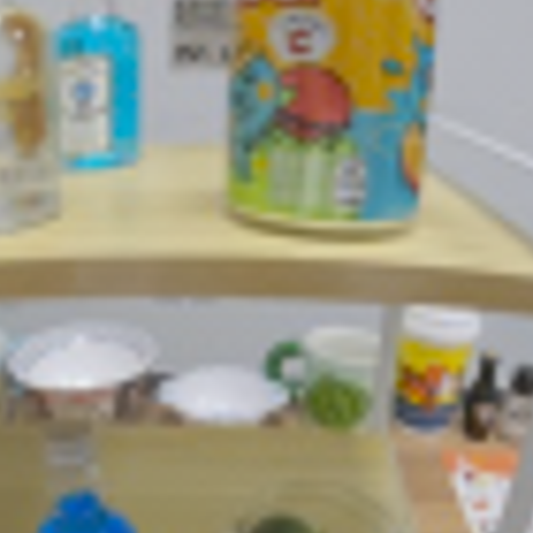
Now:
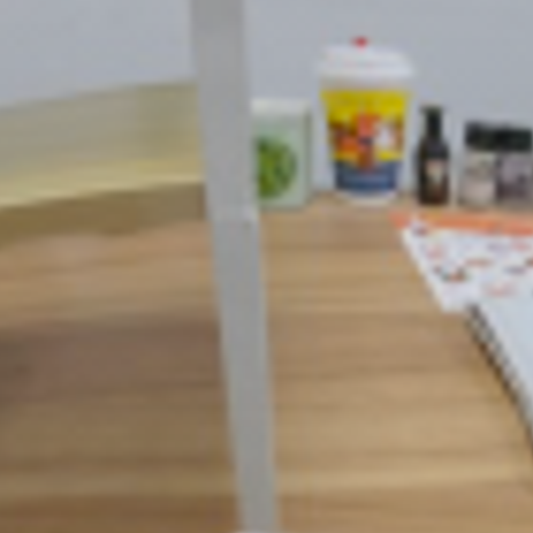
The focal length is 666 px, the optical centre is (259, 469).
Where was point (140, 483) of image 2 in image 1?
out of view
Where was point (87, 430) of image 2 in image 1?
out of view
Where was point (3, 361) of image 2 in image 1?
out of view
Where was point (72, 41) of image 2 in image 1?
hidden
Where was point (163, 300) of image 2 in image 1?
out of view
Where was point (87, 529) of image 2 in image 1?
out of view
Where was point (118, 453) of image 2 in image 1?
out of view
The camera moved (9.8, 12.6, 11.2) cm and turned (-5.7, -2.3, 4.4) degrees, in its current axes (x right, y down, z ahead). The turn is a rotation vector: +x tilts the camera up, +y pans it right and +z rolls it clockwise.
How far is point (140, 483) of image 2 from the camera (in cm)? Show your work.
Match in image 1: out of view, so can't triangulate
Estimated depth ~ 30.4 cm
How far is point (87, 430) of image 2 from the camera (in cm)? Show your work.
Match in image 1: out of view, so can't triangulate
Estimated depth ~ 33.9 cm
